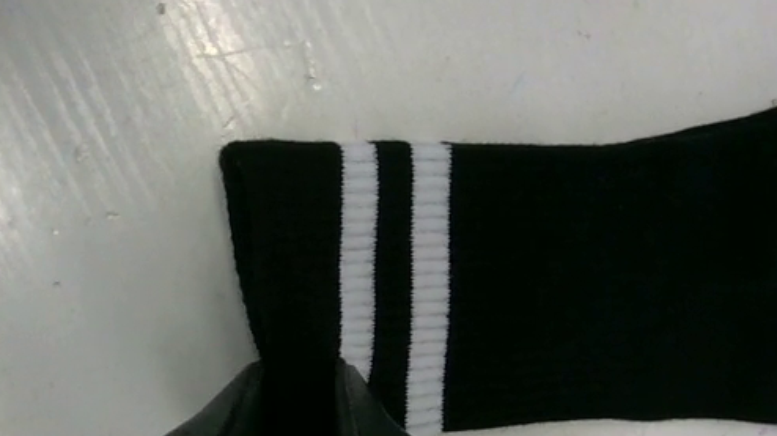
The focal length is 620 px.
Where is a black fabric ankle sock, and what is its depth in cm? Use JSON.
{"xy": [504, 285], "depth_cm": 15.7}
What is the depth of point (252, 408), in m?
0.125
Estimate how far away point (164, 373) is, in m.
0.146
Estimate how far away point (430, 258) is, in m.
0.152
